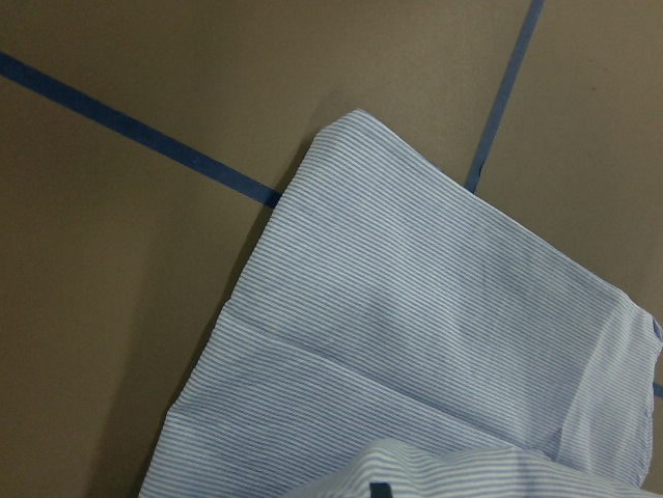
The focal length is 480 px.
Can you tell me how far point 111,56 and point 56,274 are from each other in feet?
0.365

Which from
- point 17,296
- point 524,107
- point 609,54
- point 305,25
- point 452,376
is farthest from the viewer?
point 609,54

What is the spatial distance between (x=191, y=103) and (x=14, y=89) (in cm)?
8.1

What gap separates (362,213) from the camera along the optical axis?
286 millimetres

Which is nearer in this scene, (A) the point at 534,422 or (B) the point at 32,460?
(B) the point at 32,460

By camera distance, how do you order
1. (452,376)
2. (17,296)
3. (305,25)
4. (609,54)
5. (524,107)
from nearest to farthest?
(17,296) < (305,25) < (452,376) < (524,107) < (609,54)

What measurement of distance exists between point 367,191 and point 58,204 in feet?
0.536

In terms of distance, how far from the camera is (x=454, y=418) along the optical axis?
31.4 cm

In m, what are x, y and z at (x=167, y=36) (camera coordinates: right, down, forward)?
(-0.085, -0.110, 0.251)

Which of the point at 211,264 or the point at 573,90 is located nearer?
the point at 211,264

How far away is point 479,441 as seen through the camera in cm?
32.1

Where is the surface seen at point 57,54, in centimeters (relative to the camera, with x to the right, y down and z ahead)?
(-13.2, -9.4, 23.2)

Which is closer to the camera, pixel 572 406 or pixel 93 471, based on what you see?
pixel 93 471

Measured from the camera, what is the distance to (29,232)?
0.229 metres

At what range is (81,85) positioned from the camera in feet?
0.776

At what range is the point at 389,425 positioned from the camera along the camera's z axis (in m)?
0.296

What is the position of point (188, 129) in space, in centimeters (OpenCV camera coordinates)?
(-7.5, -6.3, 25.5)

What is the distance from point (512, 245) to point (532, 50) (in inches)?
5.41

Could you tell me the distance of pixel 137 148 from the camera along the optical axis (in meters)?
0.246

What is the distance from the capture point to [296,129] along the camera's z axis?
0.906 feet

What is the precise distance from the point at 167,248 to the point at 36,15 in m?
0.126

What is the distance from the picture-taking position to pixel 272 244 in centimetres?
26.4

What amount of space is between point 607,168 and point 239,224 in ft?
0.930
